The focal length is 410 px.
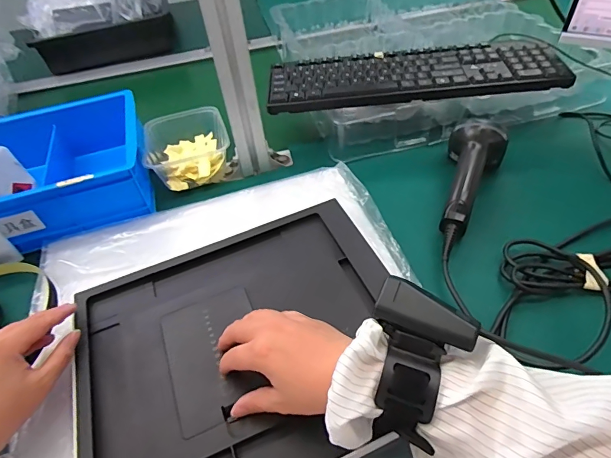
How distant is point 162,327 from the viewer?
1.258 ft

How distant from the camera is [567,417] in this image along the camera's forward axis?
214 mm

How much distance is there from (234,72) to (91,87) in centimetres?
52.5

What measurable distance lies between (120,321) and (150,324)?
1.37 inches

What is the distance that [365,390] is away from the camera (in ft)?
0.816

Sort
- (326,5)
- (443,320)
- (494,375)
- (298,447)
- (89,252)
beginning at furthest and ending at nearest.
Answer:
(326,5)
(89,252)
(298,447)
(443,320)
(494,375)

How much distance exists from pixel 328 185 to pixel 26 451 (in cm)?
39.7

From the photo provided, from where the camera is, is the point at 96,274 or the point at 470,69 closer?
the point at 96,274

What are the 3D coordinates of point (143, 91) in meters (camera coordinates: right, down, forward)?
(-0.335, -0.284, 0.844)

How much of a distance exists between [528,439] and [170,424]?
9.91 inches

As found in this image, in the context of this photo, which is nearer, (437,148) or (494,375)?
(494,375)

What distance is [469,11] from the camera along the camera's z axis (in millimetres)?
846

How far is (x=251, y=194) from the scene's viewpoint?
0.523m

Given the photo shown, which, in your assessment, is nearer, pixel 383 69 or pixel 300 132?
pixel 383 69

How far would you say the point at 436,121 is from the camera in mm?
588

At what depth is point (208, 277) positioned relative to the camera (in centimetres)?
41.5

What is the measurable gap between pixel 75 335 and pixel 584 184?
58.8 cm

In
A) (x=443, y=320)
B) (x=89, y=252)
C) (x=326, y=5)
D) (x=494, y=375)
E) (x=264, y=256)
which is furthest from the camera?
(x=326, y=5)

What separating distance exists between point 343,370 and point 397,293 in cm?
6.9

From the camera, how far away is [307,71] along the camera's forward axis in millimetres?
594

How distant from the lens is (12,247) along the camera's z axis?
47.8 cm

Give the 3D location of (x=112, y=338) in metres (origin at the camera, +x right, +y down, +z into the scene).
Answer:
(-0.185, 0.105, 0.390)

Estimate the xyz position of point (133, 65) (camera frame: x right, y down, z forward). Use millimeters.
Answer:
(-368, -349, 871)
